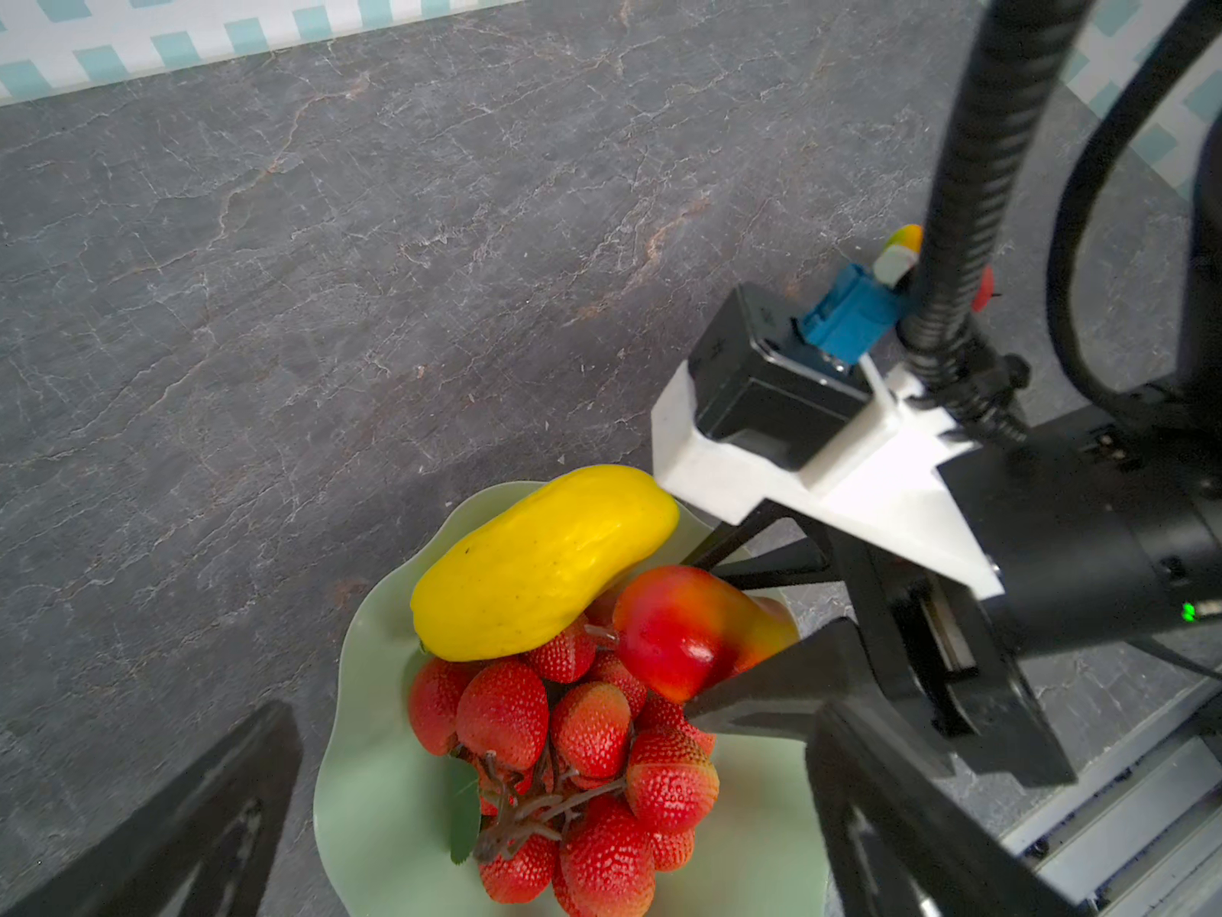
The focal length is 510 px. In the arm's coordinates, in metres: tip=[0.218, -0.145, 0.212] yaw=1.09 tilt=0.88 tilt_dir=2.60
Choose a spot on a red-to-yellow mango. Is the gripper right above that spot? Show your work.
Red-to-yellow mango: at (680, 628)
Where the gripper would land: (519, 710)
Gap right in the picture ~ 0.059 m
Gap up in the picture ~ 0.027 m
Picture right, in the arm's axes = (cos(yaw), sin(yaw)) = (cos(1.09), sin(1.09)) = (0.462, 0.887)
Picture up, in the arm's axes = (-sin(yaw), cos(yaw)) = (-0.887, 0.462)
Move = gap right * picture right + gap up * picture up = 0.059 * (0.462, 0.887) + 0.027 * (-0.887, 0.462) = (0.003, 0.065) m
New position = tip + move = (0.218, -0.145) + (0.003, 0.065) = (0.221, -0.080) m
Distance to move = sqrt(0.003**2 + 0.065**2) = 0.065 m
Lined up (within 0.02 m)? 0.065 >= 0.02, so no
